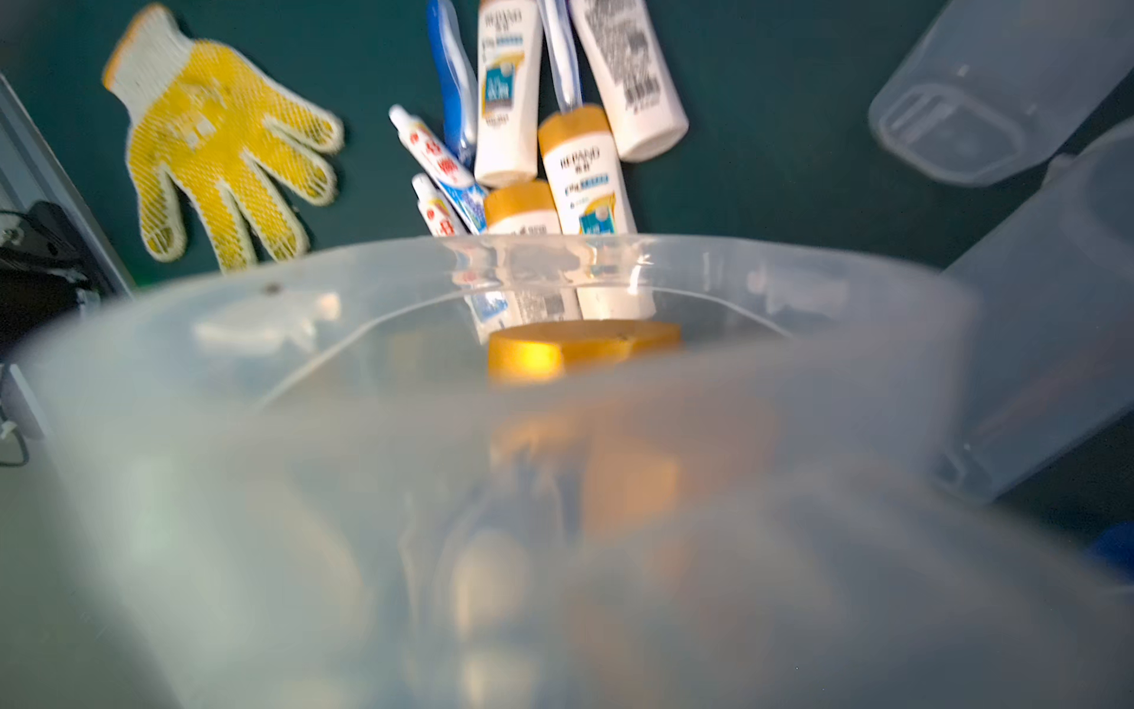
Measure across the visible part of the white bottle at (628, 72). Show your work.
True span ≈ 3.8 cm
Opposite edges: (597, 84), (664, 60)
Span in pixels = √((664 − 597)² + (84 − 60)²) = 71 px
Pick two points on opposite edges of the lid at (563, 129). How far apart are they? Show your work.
True span ≈ 4.1 cm
Opposite edges: (538, 138), (606, 115)
Span in pixels = √((606 − 538)² + (138 − 115)²) = 72 px
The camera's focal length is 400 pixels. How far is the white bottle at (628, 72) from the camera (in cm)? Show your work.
Distance from the camera = focal length × true span / span in pixels = 400 × 3.8 / 71 = 21.4 cm
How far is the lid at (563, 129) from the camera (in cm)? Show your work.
Distance from the camera = focal length × true span / span in pixels = 400 × 4.1 / 72 = 22.8 cm
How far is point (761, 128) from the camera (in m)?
0.23
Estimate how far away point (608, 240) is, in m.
0.22
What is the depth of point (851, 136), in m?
0.22
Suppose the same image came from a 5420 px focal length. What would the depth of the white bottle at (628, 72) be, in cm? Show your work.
Distance from the camera = focal length × true span / span in pixels = 5420 × 3.8 / 71 = 290.1 cm
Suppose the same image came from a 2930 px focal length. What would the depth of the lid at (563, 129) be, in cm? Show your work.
Distance from the camera = focal length × true span / span in pixels = 2930 × 4.1 / 72 = 166.8 cm
